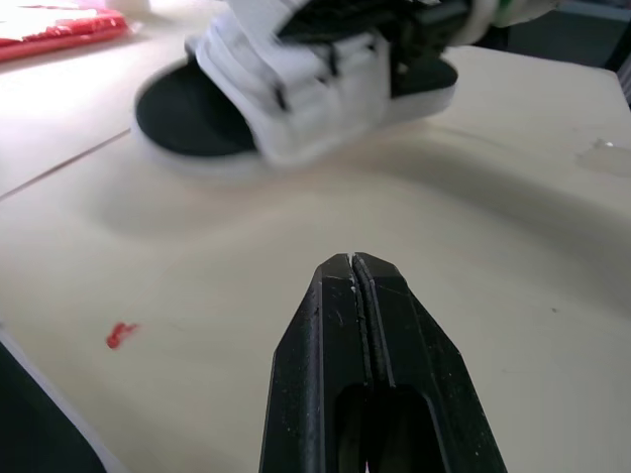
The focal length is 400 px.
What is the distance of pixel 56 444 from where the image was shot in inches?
4.55

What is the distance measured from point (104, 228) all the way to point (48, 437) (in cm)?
12.4

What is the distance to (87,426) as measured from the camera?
13.8 centimetres

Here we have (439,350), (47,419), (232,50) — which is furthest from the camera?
(232,50)

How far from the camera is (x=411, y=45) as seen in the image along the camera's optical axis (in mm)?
204

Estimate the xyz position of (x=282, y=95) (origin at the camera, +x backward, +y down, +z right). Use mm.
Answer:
(-182, -65, -15)

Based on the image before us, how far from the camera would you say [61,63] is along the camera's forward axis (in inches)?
15.68

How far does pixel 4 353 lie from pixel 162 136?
0.111m

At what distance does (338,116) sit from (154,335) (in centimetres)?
13.7

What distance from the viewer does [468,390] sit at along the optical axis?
0.198 feet

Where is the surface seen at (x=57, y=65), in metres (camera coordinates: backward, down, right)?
(-0.392, -0.173, -0.260)

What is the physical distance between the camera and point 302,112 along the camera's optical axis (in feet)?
0.624

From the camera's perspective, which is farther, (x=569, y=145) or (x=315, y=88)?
(x=569, y=145)

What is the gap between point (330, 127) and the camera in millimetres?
206

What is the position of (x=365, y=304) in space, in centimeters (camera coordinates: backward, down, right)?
(-7.1, 1.2, 0.9)

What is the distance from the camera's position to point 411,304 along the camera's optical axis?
70 mm

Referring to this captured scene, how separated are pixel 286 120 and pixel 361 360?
14.9cm

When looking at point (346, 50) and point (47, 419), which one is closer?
point (47, 419)

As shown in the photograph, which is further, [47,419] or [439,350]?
[47,419]

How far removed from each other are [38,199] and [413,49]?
0.230 metres

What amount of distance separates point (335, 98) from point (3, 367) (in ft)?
0.567

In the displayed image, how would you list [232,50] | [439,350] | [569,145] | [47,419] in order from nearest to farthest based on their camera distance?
[439,350], [47,419], [232,50], [569,145]

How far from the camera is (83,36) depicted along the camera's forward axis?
441 millimetres
